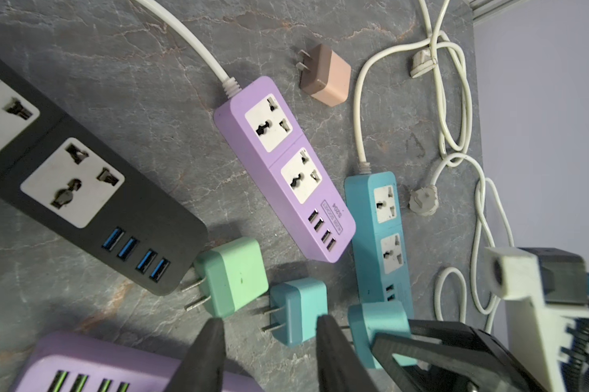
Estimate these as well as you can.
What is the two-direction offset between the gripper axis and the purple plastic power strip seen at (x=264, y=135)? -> right 2 mm / up 23 mm
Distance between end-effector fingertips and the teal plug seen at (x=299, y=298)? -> 134 mm
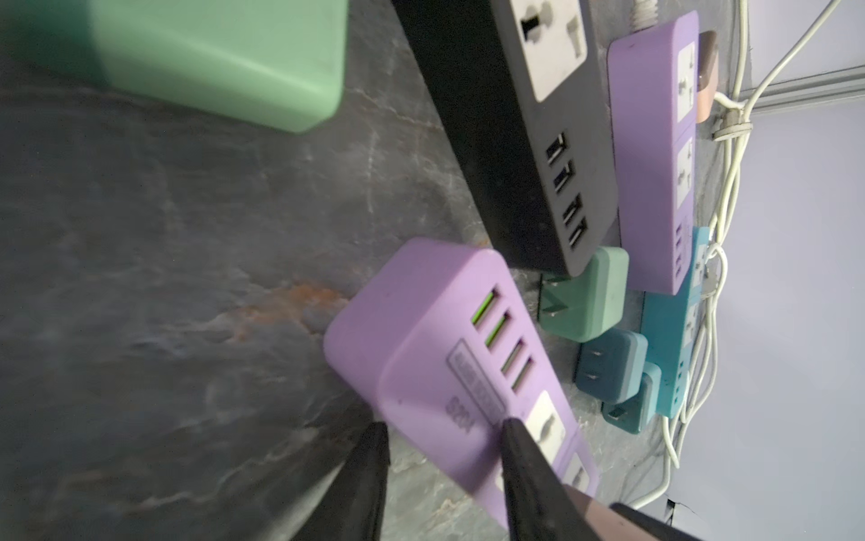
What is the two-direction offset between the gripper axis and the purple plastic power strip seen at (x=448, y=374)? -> right 3 mm / up 31 mm
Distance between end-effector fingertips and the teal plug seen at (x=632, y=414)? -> 195 mm
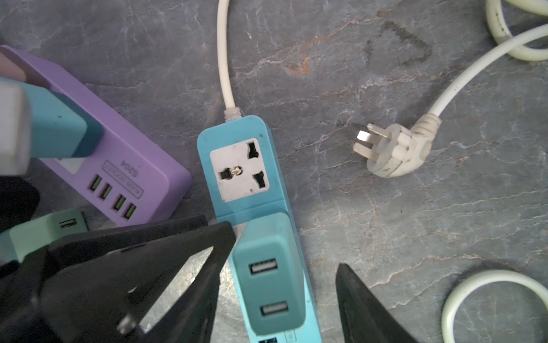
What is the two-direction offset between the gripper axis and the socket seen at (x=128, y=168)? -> left 101 mm / up 26 mm
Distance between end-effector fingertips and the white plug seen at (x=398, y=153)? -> 99 mm
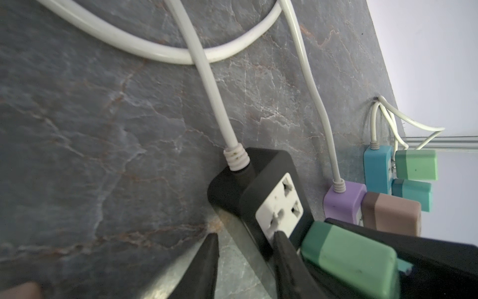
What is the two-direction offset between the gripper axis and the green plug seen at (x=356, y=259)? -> right 64 mm / down 6 mm
